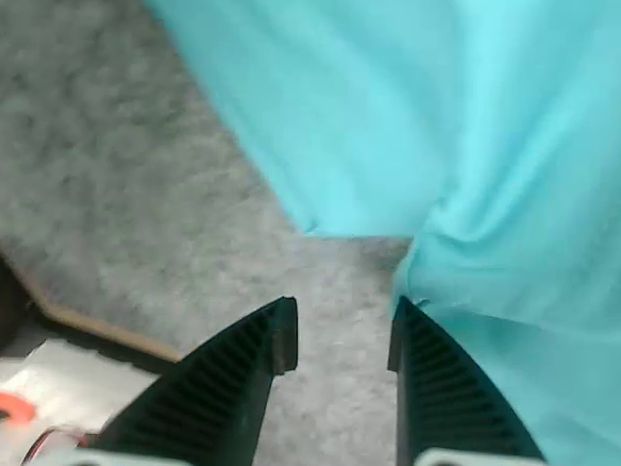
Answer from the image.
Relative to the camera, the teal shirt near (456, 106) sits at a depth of 11.4 cm.
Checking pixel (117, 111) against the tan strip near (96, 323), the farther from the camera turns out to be the tan strip near (96, 323).
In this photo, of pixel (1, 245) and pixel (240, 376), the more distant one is pixel (1, 245).
